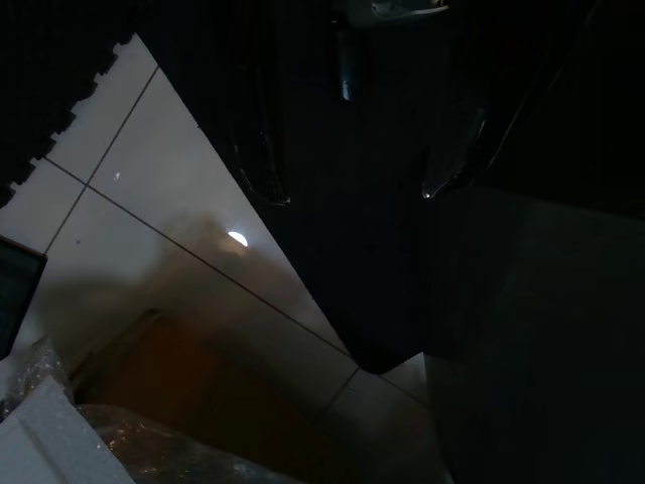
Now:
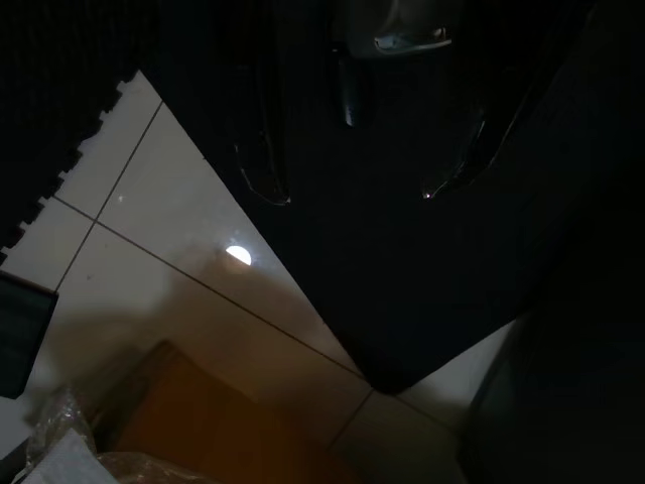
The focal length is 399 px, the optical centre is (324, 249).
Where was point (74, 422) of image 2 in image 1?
[52, 371]
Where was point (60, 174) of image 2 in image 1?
[53, 136]
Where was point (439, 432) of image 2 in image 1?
[422, 414]
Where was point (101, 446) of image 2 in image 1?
[80, 398]
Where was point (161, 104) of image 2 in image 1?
[157, 68]
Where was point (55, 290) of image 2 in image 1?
[44, 253]
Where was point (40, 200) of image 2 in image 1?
[32, 160]
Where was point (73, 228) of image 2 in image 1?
[63, 191]
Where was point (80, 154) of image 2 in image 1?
[73, 116]
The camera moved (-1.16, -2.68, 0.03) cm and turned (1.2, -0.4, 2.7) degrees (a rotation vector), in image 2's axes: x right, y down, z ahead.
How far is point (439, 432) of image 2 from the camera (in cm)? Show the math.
In image 1: (422, 414)
Lens distortion: small
Corrected for the turn = (422, 414) rotated by (-1.2, 0.4, -2.7) degrees = (434, 419)
Shift in y = 419 - 432 = -13 px
Pixels from centre = 419 - 249 = 170 px
Depth = (focal length * move down - pixels from centre * move ahead) / shift = (399 * (-2.68) - 170 * 0.03) / (-13) = (-1069.32 - 5.1) / (-13) = -1074.42 / (-13) = 82.6 cm
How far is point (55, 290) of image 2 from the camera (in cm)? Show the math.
In image 1: (44, 253)
Lens distortion: small
Corrected for the turn = (44, 253) rotated by (-1.2, 0.4, -2.7) degrees = (49, 274)
Shift in y = 274 - 290 = -16 px
Pixels from centre = 274 - 249 = 25 px
Depth = (focal length * move down - pixels from centre * move ahead) / shift = (399 * (-2.68) - 25 * 0.03) / (-16) = (-1069.32 - 0.75) / (-16) = -1070.07 / (-16) = 66.9 cm
